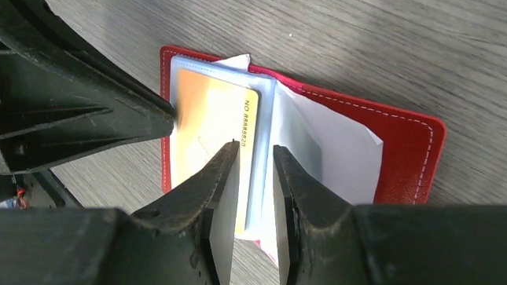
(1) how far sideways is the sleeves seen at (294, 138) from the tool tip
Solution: Right by 1.9 cm
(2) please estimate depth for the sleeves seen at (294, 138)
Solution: 15.7 cm
